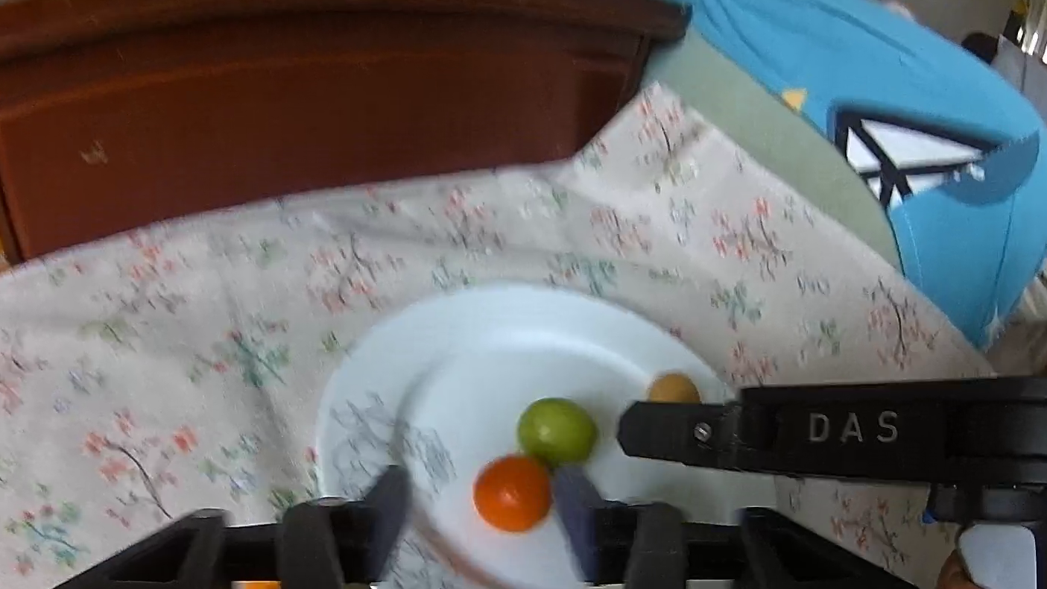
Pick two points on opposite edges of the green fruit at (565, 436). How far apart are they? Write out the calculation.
Physical size ≈ 3.3 cm
Edge pixels: (523, 412), (591, 451)
Apparent size = sqrt((591 - 523)^2 + (451 - 412)^2) = 78 px
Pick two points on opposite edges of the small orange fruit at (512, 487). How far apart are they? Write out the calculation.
Physical size ≈ 2.9 cm
Edge pixels: (512, 455), (512, 531)
Apparent size = 531 - 455 = 76 px
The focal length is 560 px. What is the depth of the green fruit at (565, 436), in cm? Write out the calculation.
Depth = focal length * physical size / apparent size = 560 * 3.3 / 78 = 23.7 cm
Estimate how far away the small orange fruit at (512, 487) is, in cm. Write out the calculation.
Depth = focal length * physical size / apparent size = 560 * 2.9 / 76 = 21.4 cm
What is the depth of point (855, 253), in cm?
28.2
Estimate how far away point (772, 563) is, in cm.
7.3
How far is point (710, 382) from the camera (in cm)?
27.7
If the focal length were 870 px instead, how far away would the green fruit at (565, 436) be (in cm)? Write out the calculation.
Depth = focal length * physical size / apparent size = 870 * 3.3 / 78 = 36.8 cm
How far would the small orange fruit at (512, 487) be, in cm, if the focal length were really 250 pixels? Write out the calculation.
Depth = focal length * physical size / apparent size = 250 * 2.9 / 76 = 9.5 cm
